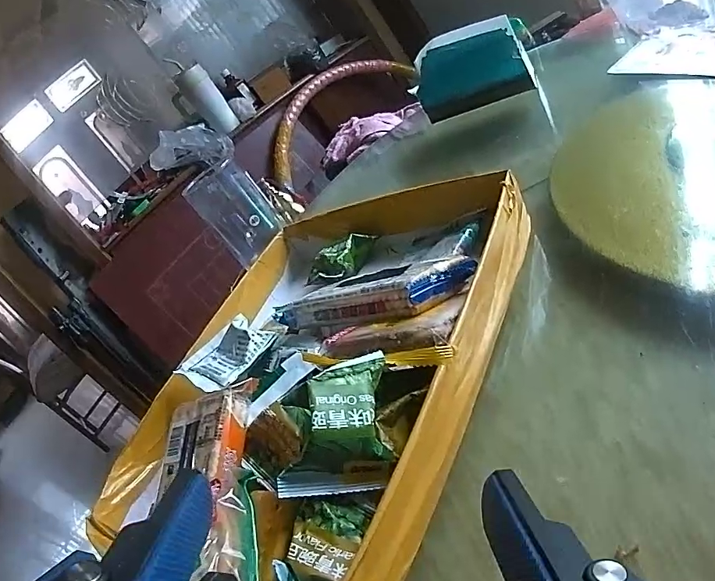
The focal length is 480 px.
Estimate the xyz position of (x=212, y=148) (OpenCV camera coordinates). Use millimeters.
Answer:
(-405, -410, 1285)

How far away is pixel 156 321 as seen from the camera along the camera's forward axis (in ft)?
4.075

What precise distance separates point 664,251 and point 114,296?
1.261 m

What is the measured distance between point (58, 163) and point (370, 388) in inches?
54.98

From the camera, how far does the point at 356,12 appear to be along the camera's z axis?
1.580 m

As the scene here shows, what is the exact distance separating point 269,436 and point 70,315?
3.831 feet

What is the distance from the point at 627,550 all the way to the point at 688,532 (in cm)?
2.9

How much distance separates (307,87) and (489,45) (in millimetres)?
1039

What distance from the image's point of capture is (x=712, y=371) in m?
0.196

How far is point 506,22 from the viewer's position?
494 mm

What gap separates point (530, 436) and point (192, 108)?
4.686 feet

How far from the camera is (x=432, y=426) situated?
191 mm

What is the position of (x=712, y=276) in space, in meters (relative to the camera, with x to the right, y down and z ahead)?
(0.201, -0.015, 0.220)

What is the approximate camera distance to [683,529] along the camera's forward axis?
15.2 cm

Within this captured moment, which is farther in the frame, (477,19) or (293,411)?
(477,19)

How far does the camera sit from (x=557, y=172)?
1.204 feet

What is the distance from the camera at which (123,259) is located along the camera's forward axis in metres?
1.197

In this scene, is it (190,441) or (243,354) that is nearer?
(190,441)

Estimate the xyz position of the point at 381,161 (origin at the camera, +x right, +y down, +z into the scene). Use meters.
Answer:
(0.030, -0.164, 0.596)

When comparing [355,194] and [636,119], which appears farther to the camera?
[355,194]

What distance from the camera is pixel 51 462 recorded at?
8.334 ft

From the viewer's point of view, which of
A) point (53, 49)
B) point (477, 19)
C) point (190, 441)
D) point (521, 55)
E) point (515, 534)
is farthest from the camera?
point (477, 19)

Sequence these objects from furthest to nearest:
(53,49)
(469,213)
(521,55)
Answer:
1. (53,49)
2. (521,55)
3. (469,213)
